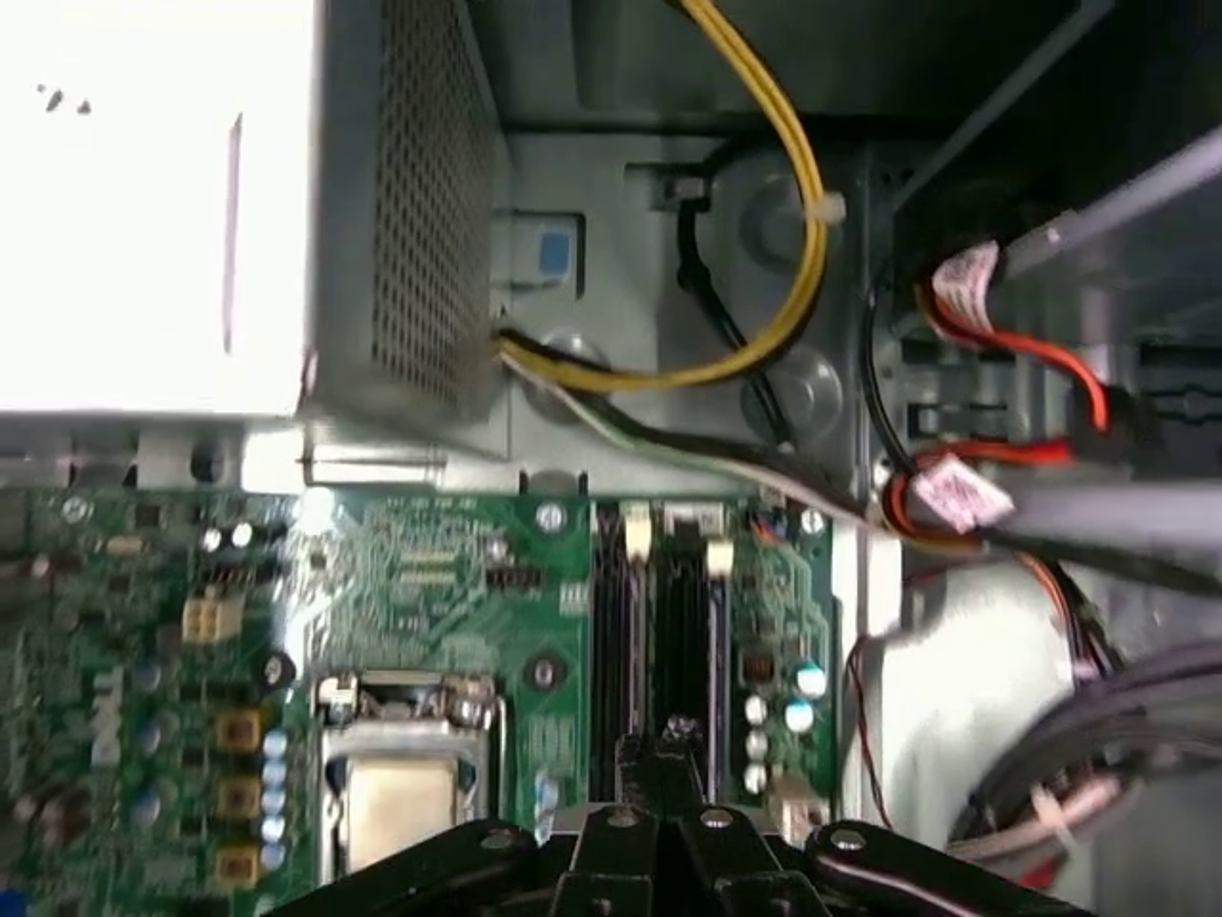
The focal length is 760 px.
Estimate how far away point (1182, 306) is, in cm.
17.6
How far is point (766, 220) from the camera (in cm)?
22.7
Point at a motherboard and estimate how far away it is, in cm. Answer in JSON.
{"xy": [264, 692], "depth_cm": 20.9}
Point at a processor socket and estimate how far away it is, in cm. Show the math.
Position in the image: (413, 740)
Opposite edges: (320, 778), (501, 772)
Span in the image = sqrt((501 - 320)^2 + (778 - 772)^2) = 181 px
True span: about 4.9 cm
Distance from the camera = focal length * true span / span in the image = 760 * 4.9 / 181 = 20.6 cm
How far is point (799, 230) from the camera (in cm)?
22.8
